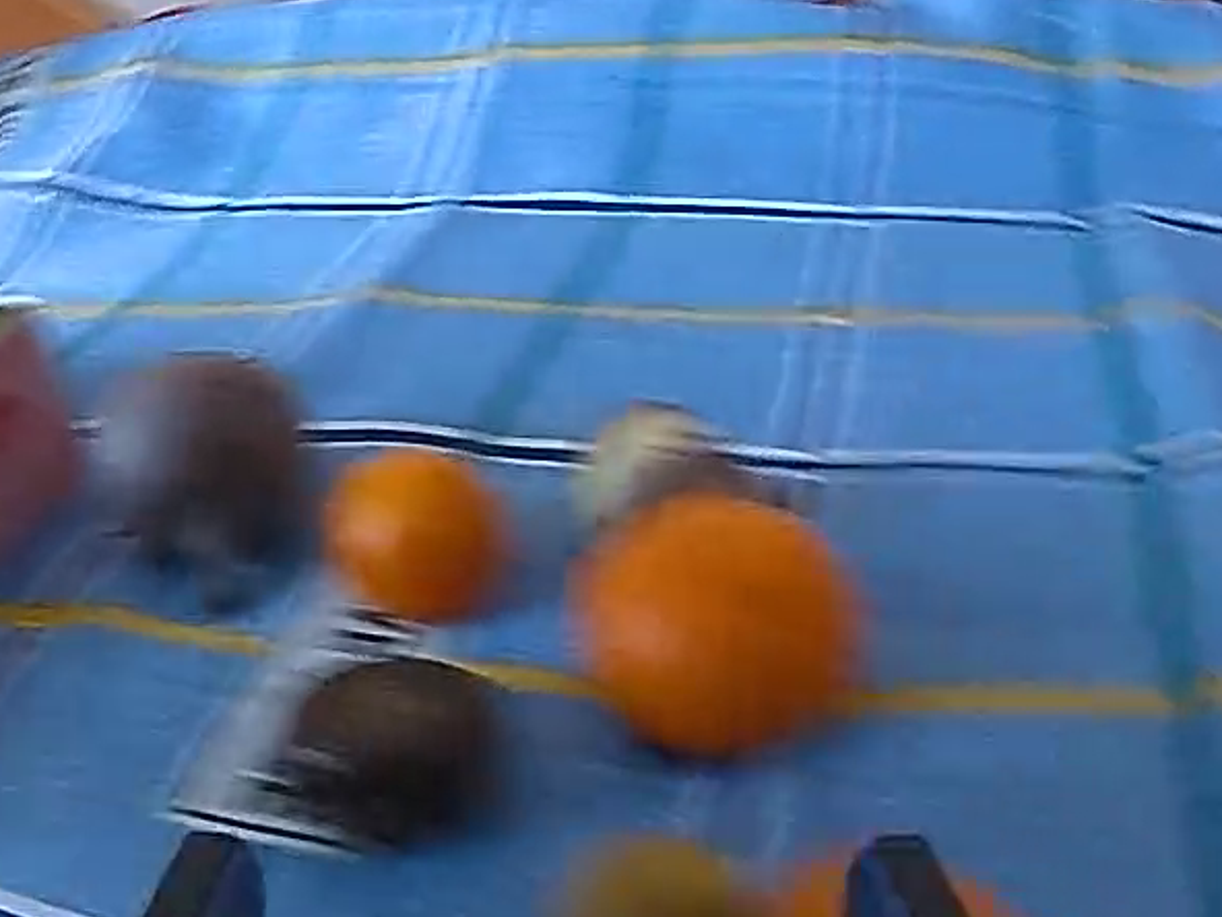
Question: Give me the width of the orange near 409,529, please.
Answer: about 0.036 m

